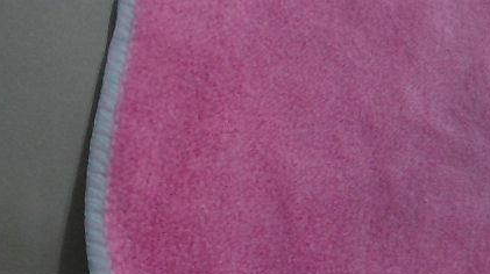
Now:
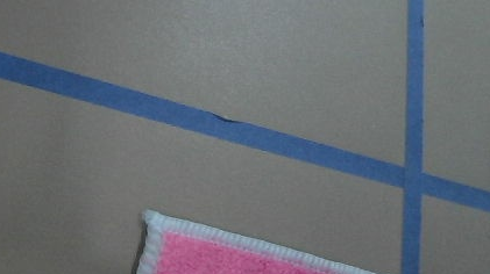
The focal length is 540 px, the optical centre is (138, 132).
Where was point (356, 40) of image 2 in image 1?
out of view
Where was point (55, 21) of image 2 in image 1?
out of view
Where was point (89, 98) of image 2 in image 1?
out of view
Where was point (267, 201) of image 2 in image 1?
out of view
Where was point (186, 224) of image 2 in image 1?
out of view
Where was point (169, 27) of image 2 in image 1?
out of view
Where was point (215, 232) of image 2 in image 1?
out of view
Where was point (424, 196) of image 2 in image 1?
out of view
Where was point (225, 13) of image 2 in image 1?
out of view
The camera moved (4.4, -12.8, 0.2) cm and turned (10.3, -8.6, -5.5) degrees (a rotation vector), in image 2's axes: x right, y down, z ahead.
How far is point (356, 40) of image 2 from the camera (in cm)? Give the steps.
In image 1: out of view, so can't triangulate
Depth ~ 25.8 cm
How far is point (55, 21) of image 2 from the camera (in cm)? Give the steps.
In image 1: out of view, so can't triangulate
Depth ~ 21.4 cm
